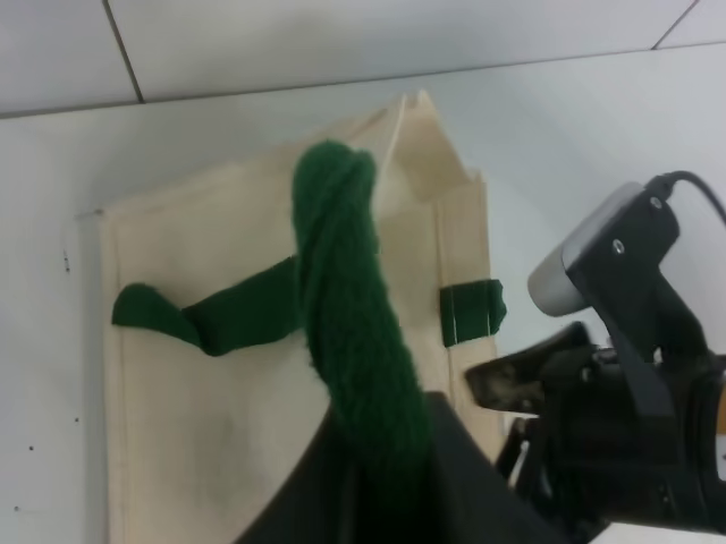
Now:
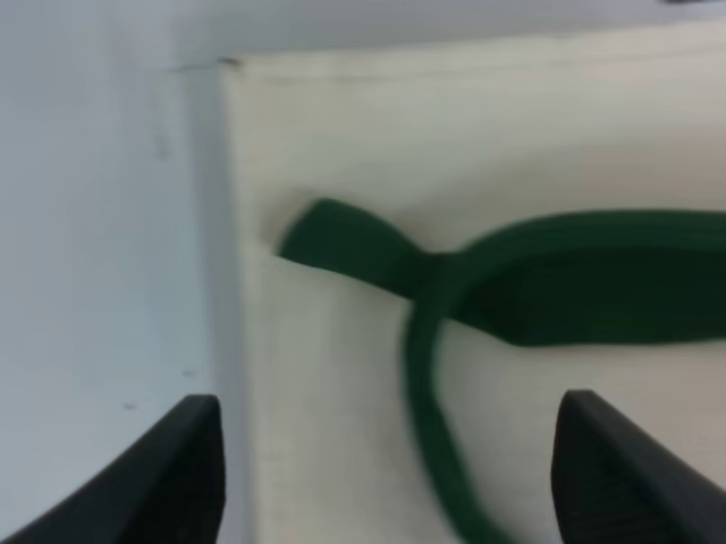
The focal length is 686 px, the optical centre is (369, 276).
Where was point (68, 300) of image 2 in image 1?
out of view
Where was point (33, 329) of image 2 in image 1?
out of view
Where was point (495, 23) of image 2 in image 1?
[277, 185]
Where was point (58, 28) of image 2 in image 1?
out of view
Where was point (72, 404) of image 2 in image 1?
out of view
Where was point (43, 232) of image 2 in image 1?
out of view
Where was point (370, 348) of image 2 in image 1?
[208, 391]
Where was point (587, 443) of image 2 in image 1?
on the gripper
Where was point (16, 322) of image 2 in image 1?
out of view
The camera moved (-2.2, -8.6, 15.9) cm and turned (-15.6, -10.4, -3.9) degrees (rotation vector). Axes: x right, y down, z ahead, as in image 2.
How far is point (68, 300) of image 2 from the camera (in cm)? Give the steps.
Same point in image 1: out of view, so can't triangulate
Depth by eye: about 31.0 cm
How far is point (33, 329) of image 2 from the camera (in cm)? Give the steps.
Same point in image 1: out of view, so can't triangulate
Depth by eye: about 31.3 cm
